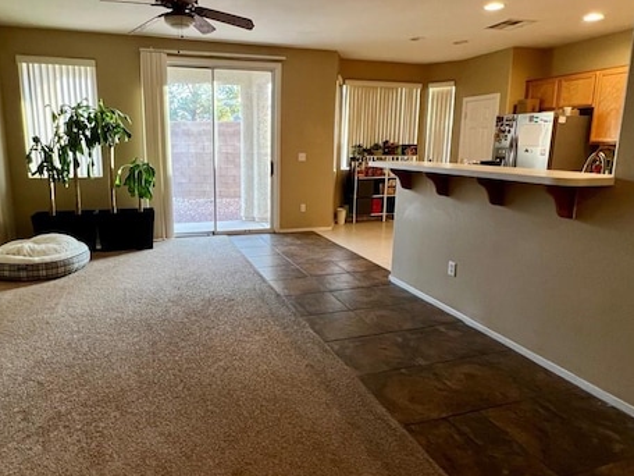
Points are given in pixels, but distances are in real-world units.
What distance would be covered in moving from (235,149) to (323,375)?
13.9 ft

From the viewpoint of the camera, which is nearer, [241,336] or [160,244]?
[241,336]

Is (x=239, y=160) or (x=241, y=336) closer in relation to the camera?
(x=241, y=336)

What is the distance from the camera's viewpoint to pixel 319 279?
4.17m

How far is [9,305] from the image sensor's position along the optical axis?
122 inches

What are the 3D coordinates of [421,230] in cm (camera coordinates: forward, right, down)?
(378, 90, -8)

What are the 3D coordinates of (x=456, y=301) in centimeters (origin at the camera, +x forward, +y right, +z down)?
(343, 107, 49)

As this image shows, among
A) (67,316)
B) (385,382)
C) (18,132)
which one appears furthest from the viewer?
(18,132)

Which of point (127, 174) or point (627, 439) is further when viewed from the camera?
point (127, 174)

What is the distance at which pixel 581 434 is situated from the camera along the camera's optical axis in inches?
84.6

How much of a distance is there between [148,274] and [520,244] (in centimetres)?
323

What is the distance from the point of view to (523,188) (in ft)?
9.24

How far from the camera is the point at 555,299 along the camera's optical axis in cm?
268

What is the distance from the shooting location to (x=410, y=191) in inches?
153

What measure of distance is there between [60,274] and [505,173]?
12.7ft

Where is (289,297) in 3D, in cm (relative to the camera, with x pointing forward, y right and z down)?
(366, -26, 52)

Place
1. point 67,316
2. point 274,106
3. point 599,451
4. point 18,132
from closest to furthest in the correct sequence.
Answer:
point 599,451 → point 67,316 → point 18,132 → point 274,106

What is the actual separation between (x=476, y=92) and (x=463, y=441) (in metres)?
5.81

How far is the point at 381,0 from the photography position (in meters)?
3.79

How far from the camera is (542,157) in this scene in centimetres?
536

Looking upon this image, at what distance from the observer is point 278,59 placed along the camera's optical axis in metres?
5.58

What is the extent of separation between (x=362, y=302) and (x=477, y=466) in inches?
71.6

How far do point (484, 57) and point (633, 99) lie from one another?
4.74m
